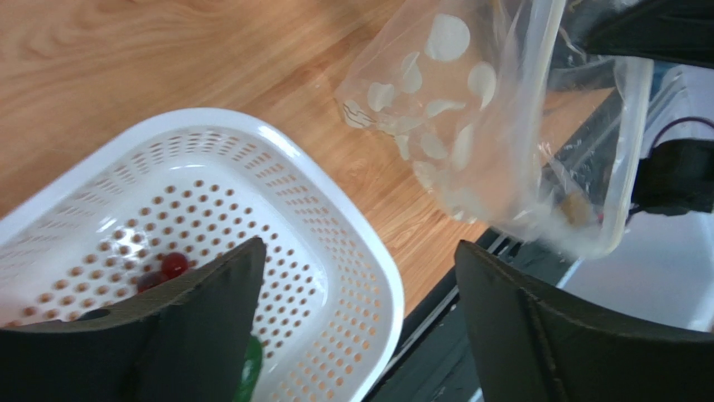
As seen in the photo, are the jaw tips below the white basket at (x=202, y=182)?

yes

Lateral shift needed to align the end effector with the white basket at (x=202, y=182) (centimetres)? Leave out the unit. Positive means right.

-12.8

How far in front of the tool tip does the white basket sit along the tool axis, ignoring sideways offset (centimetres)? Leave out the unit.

11.6

